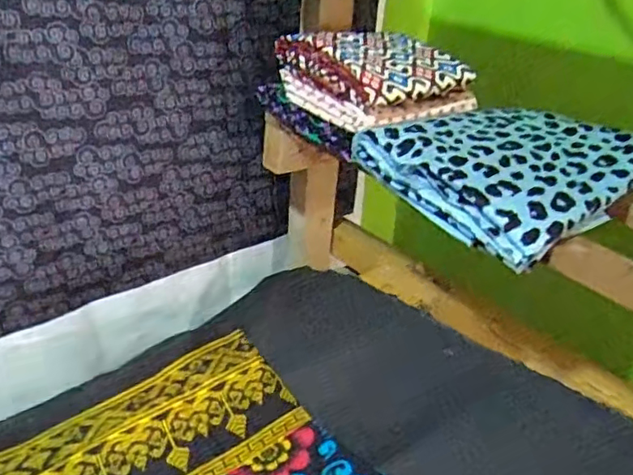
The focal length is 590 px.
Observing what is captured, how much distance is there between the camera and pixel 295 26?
2.509ft

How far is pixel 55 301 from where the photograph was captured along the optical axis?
714mm

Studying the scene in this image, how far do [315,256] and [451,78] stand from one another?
36.0 centimetres

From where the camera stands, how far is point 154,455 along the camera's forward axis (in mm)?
527

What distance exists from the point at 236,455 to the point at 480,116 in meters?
0.442

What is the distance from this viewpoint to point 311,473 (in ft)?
1.771

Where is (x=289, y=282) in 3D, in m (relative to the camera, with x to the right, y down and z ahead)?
(-0.039, 0.065, 0.851)

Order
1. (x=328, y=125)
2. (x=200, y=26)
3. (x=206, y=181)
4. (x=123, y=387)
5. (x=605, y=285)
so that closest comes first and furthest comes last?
(x=605, y=285) → (x=123, y=387) → (x=328, y=125) → (x=200, y=26) → (x=206, y=181)

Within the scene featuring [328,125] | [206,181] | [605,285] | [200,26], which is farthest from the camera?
[206,181]

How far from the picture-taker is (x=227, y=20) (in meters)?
0.719

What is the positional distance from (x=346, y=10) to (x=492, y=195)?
35.7 cm

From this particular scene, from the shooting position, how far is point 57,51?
0.602m

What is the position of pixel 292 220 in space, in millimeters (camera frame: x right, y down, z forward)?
(-37, -25, 882)

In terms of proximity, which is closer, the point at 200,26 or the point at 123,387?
the point at 123,387

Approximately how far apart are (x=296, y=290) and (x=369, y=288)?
11.2 centimetres

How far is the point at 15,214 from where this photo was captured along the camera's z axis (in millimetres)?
638

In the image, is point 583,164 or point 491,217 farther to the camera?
point 583,164

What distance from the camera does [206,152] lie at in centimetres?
78.9

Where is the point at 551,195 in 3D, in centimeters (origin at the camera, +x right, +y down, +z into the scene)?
(20.3, -3.6, 52.1)

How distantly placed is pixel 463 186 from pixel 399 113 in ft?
0.503

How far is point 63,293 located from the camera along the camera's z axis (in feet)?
2.364

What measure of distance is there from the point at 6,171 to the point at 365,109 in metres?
0.381

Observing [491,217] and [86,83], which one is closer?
[491,217]
